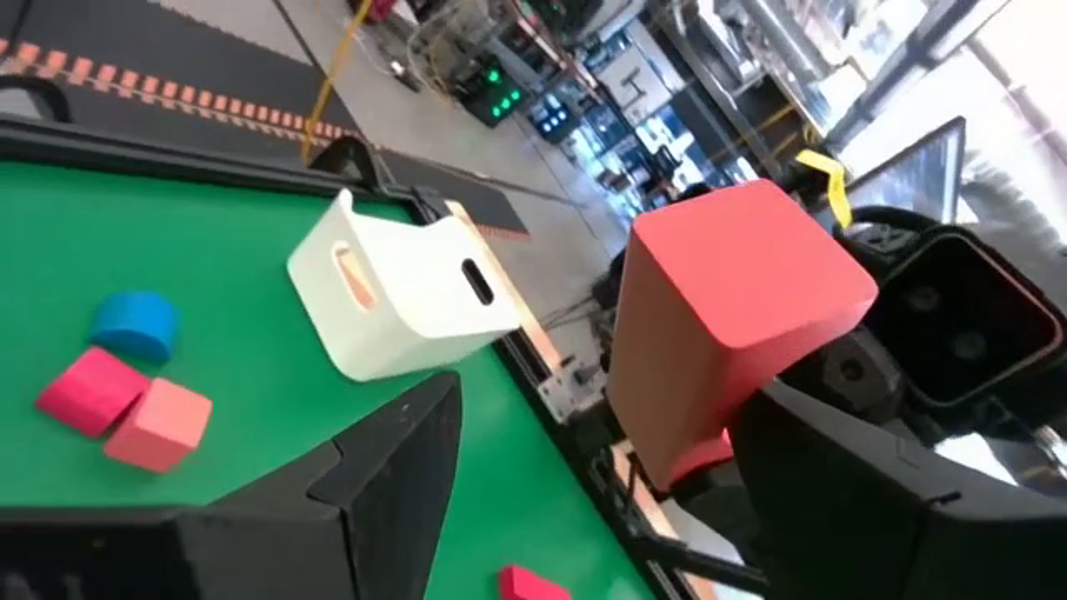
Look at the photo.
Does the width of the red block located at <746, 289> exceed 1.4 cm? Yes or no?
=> yes
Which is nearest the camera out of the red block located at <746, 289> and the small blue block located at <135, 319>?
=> red block
